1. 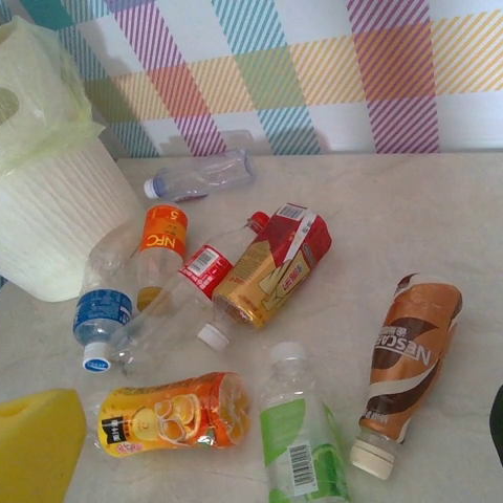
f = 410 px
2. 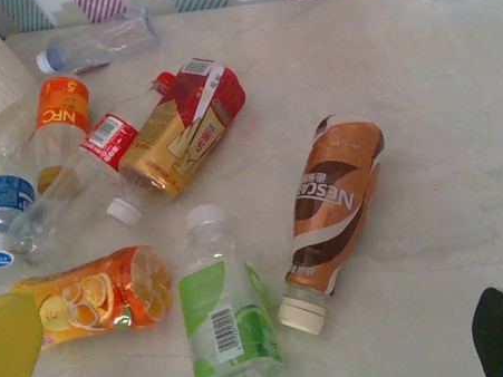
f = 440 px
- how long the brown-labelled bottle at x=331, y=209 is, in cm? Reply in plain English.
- It comes to about 15.9 centimeters.
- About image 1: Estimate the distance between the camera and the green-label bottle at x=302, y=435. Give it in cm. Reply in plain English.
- Its depth is about 30.6 centimeters.
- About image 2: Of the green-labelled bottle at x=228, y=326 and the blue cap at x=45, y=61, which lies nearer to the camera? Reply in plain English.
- It's the green-labelled bottle.
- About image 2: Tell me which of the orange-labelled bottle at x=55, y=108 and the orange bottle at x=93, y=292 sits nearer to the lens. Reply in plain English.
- The orange bottle is closer to the camera.
